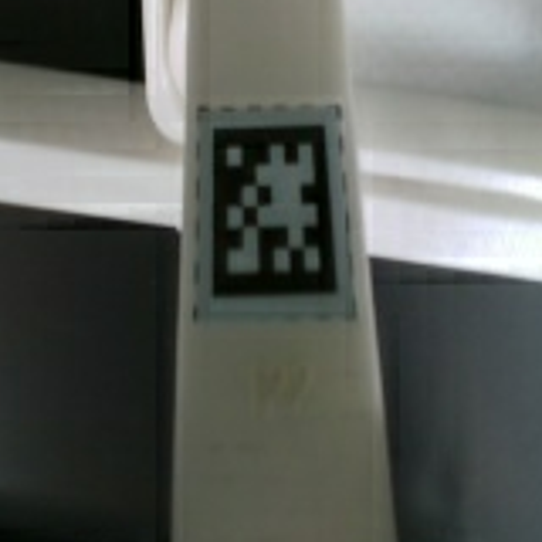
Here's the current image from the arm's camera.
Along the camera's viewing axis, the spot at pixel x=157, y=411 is 34.9 centimetres out.
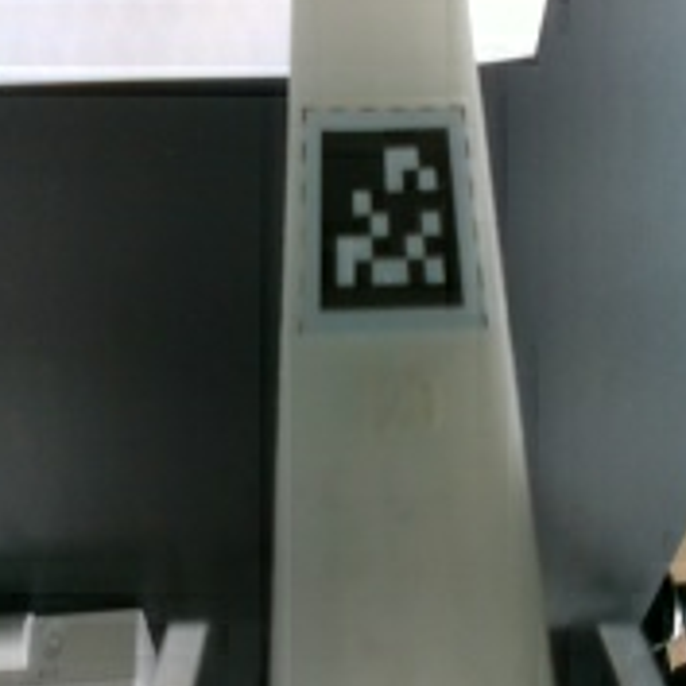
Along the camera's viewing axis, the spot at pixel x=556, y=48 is 23.1 centimetres out.
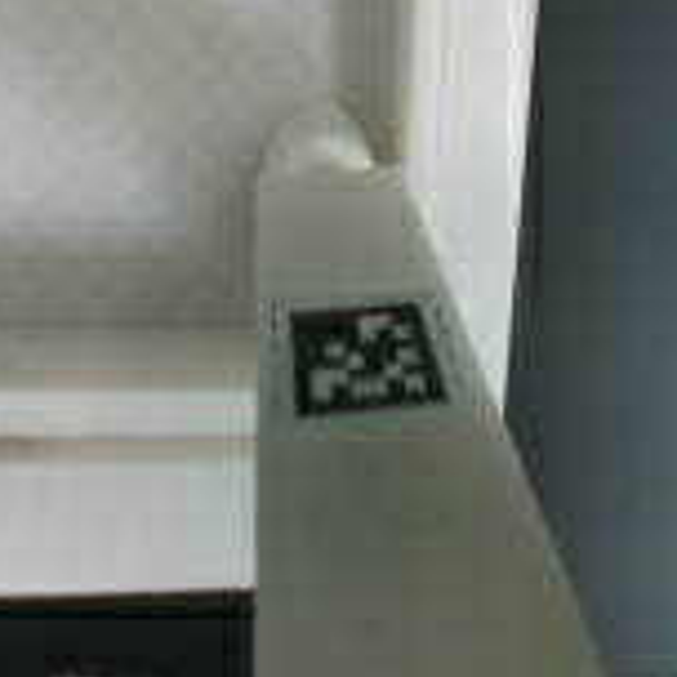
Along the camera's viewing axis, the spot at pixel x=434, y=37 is 16.1 centimetres out.
